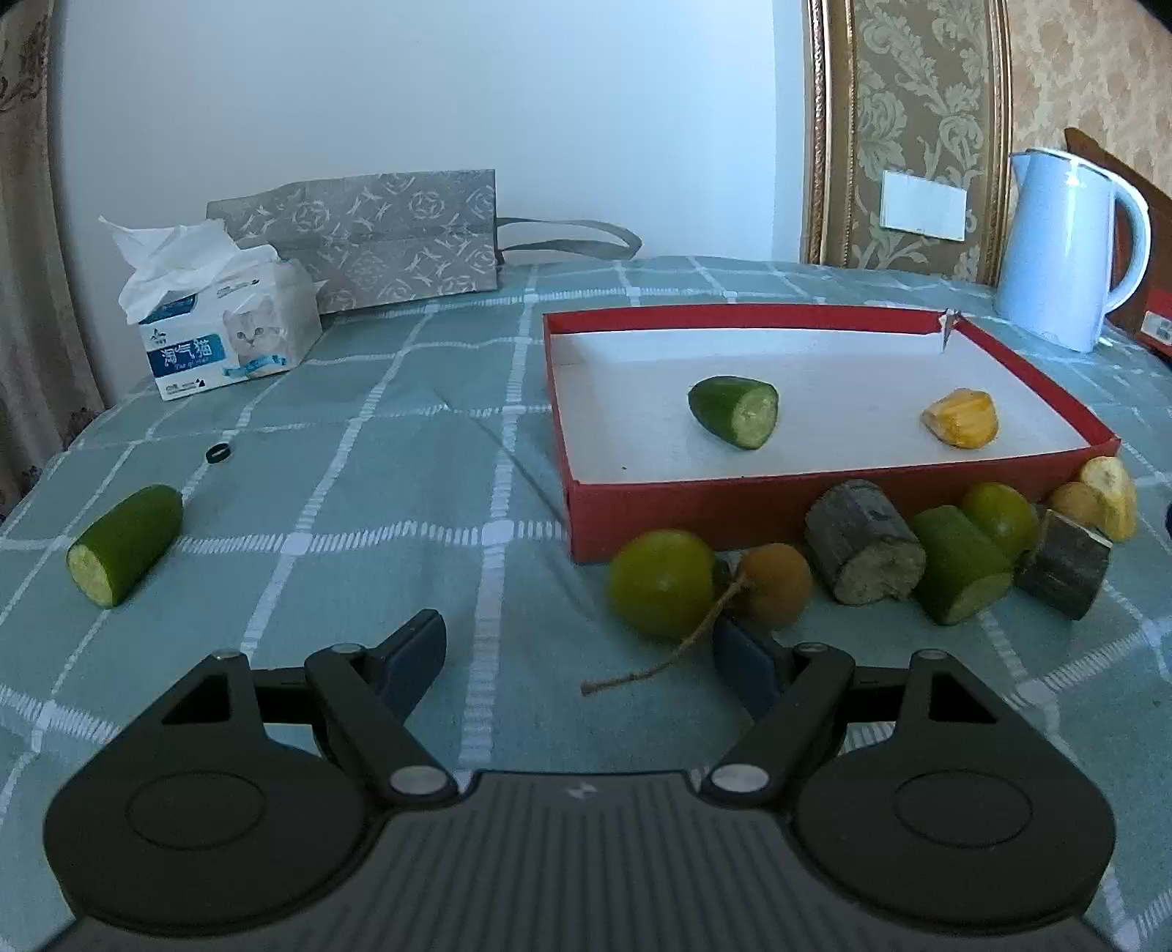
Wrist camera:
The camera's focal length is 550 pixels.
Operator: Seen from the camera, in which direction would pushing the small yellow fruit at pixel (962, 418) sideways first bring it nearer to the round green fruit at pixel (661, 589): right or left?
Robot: left
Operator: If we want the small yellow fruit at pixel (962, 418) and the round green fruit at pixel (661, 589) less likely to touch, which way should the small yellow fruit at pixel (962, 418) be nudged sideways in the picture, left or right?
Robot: right
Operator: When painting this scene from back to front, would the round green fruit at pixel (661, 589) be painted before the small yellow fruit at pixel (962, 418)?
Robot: no
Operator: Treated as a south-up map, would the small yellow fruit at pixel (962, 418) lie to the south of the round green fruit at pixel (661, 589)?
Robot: yes
